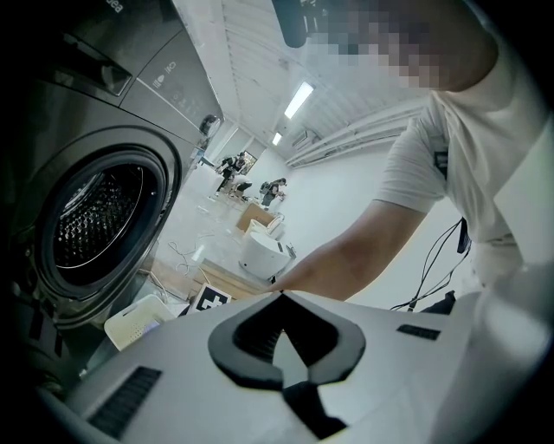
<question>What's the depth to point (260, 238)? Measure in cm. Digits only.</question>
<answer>172.1</answer>
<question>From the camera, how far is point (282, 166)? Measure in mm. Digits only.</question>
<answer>4588</answer>
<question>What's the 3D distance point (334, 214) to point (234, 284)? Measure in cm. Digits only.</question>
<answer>145.4</answer>
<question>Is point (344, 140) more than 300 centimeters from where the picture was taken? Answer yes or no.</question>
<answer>no</answer>
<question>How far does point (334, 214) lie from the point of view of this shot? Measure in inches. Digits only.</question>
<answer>64.4</answer>
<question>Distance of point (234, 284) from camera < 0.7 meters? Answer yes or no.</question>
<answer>no</answer>
